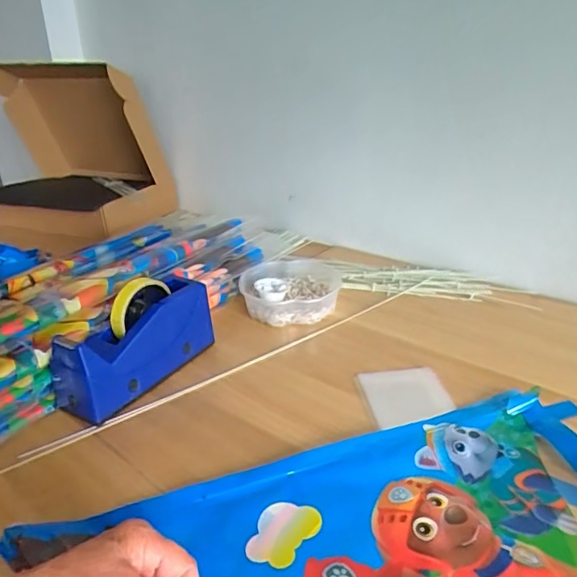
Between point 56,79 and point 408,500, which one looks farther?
point 56,79

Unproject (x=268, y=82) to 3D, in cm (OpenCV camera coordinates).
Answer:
(-3.2, -33.0, 81.2)

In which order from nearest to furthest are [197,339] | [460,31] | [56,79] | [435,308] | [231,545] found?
[231,545] → [197,339] → [435,308] → [460,31] → [56,79]

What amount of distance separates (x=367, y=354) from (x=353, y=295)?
16.2 centimetres

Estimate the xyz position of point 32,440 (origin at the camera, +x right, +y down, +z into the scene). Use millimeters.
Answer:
(-274, 163, 543)

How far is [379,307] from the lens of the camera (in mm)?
787

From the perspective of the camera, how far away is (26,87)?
144.4cm

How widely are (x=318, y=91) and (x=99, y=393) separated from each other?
0.619m

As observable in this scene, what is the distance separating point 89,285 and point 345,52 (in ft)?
1.723

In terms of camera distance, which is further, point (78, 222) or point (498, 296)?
point (78, 222)

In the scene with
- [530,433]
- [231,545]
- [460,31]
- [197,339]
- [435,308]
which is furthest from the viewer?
[460,31]

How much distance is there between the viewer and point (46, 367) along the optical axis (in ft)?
1.918

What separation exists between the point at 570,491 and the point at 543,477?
0.024 meters

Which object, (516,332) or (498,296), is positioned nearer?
(516,332)

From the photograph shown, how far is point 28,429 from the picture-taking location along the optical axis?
0.561 m

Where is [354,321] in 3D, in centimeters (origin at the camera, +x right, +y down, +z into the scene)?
(9.8, 5.0, 75.6)

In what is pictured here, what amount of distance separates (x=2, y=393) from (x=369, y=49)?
2.392 feet

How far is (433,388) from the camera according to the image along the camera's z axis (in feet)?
1.964

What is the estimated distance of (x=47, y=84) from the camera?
4.452 feet

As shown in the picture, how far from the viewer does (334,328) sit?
739 mm

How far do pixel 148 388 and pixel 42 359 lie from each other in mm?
123

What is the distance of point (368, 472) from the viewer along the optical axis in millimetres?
480

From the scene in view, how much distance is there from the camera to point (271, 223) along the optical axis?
4.456ft
